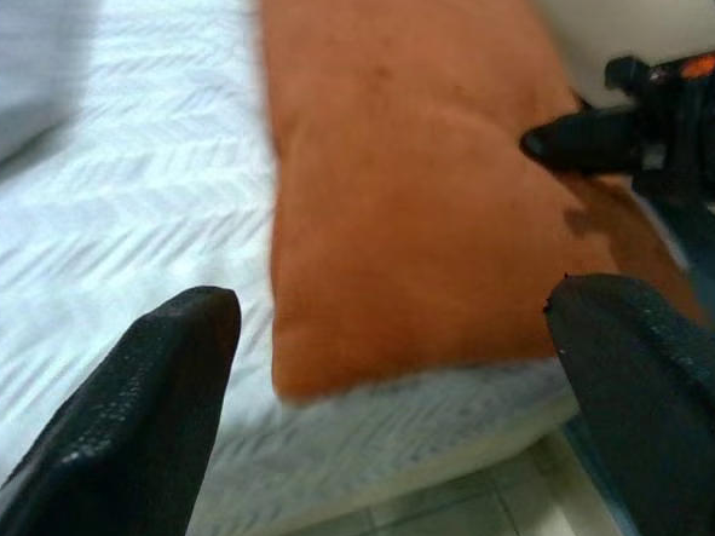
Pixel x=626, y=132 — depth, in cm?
24 cm

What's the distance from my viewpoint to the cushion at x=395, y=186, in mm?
261 mm

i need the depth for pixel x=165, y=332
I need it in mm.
75 mm

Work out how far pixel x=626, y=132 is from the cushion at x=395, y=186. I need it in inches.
5 in

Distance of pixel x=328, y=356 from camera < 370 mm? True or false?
true

